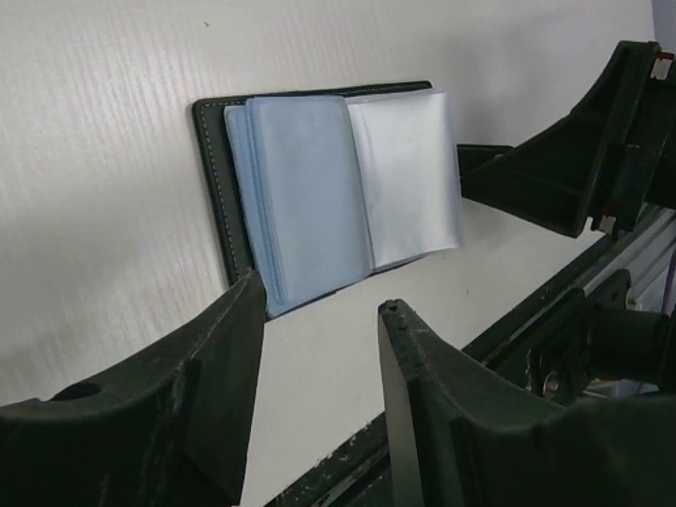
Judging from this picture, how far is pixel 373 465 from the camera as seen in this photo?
1.002 ft

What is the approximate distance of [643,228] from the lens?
578 mm

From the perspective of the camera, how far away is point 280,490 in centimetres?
25.6

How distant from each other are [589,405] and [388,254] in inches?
10.11

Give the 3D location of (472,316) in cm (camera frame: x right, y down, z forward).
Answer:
(9.5, 4.5, 36.1)

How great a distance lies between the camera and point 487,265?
0.37 metres

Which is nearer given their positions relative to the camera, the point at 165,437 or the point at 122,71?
the point at 165,437

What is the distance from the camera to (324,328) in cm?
27.1

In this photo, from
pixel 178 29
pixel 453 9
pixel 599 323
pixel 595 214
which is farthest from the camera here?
pixel 599 323

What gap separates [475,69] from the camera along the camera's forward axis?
13.83 inches

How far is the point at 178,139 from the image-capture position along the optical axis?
0.21m

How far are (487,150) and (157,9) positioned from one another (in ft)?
0.68

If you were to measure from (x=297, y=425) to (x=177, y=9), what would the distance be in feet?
0.66

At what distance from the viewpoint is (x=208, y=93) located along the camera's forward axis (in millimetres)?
223

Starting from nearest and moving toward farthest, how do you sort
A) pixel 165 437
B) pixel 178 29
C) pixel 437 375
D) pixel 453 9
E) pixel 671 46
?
pixel 165 437, pixel 437 375, pixel 178 29, pixel 453 9, pixel 671 46

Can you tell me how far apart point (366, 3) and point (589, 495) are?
29.5cm

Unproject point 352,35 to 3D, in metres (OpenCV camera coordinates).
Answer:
(0.008, -0.118, 0.276)

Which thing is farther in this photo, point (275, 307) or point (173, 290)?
point (275, 307)

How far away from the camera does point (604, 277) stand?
50.8cm

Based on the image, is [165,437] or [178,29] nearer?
[165,437]

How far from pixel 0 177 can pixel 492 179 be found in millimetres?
245

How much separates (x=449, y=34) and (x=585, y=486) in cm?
34.4

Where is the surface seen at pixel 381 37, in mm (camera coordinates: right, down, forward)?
(25, -124, 290)
